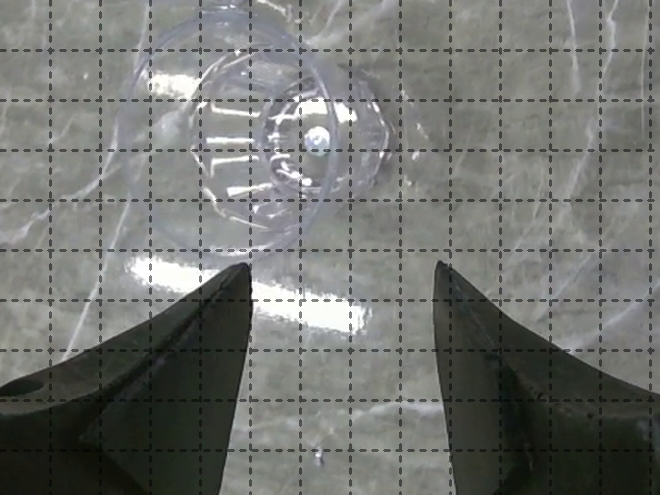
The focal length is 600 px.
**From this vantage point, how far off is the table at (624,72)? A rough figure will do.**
9 inches

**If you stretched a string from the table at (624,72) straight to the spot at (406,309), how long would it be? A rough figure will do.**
5 inches

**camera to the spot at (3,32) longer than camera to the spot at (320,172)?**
Yes

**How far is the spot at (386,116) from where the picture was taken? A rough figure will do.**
11 inches

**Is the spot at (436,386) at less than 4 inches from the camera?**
No

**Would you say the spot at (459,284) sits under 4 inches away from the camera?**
No

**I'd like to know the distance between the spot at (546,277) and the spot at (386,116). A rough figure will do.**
4 inches

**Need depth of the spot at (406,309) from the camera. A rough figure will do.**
11 inches

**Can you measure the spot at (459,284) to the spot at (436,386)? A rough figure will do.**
7 inches

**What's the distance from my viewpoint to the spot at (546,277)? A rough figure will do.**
10 inches

